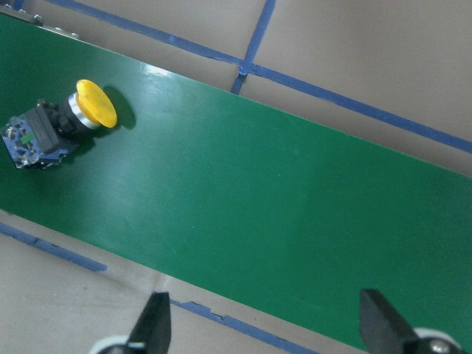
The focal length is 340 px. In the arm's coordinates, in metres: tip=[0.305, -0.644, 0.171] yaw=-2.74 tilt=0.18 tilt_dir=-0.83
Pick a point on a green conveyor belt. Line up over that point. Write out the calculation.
Green conveyor belt: at (277, 212)
Spot straight below the gripper: (262, 264)
Offset right in the picture ≈ 0.012 m
Offset up in the picture ≈ 0.039 m
Picture right, in the arm's axes = (cos(yaw), sin(yaw)) = (cos(-2.74), sin(-2.74)) = (-0.920, -0.391)
Picture up, in the arm's axes = (-sin(yaw), cos(yaw)) = (0.391, -0.920)
Move = offset right × picture right + offset up × picture up = 0.012 × (-0.920, -0.391) + 0.039 × (0.391, -0.920) = (0.004, -0.041) m
New position = tip + move = (0.305, -0.644) + (0.004, -0.041) = (0.309, -0.685) m
Length of the move = √(0.004² + (-0.041)²) = 0.041 m
Already lined up (within 0.02 m)? 0.041 ≥ 0.02, so no
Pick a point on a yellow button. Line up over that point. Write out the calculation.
Yellow button: at (94, 102)
Spot straight below the gripper: (262, 264)
Offset right in the picture ≈ -0.121 m
Offset up in the picture ≈ 0.122 m
Picture right, in the arm's axes = (cos(yaw), sin(yaw)) = (cos(-2.74), sin(-2.74)) = (-0.920, -0.391)
Picture up, in the arm's axes = (-sin(yaw), cos(yaw)) = (0.391, -0.920)
Move = offset right × picture right + offset up × picture up = -0.121 × (-0.920, -0.391) + 0.122 × (0.391, -0.920) = (0.159, -0.065) m
New position = tip + move = (0.305, -0.644) + (0.159, -0.065) = (0.464, -0.709) m
Length of the move = √(0.159² + (-0.065)²) = 0.172 m
Already lined up (within 0.02 m)? 0.172 ≥ 0.02, so no
